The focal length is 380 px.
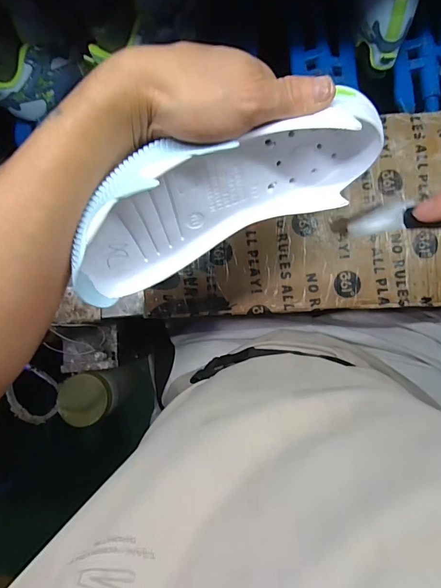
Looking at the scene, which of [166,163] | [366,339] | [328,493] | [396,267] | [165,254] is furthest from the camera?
[366,339]

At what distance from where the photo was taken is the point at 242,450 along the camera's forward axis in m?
0.245

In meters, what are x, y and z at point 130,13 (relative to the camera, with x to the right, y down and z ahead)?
(-0.111, -0.348, 0.462)

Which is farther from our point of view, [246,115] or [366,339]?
[366,339]

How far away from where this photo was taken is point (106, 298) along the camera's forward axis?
278 millimetres

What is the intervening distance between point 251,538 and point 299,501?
1.21 inches

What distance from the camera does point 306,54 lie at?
0.543 m

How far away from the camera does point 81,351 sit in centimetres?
57.4

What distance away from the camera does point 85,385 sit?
552 mm

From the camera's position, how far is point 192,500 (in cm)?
21.9

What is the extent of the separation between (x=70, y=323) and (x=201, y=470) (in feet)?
1.139

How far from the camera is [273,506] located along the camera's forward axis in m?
0.199

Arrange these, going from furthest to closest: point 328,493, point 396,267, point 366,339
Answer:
point 366,339, point 396,267, point 328,493

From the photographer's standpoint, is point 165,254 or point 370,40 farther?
point 370,40

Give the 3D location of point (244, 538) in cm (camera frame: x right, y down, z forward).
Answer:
(1.2, 11.7, 18.7)

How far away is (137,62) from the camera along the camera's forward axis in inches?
7.96

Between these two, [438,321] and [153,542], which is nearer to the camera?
[153,542]

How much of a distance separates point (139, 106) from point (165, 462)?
0.719ft

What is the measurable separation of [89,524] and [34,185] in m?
0.190

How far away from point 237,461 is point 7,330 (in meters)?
0.162

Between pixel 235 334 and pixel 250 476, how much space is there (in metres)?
0.337

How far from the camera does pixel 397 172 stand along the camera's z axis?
18.78 inches

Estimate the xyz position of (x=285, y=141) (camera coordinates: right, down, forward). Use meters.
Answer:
(0.045, -0.106, 0.262)
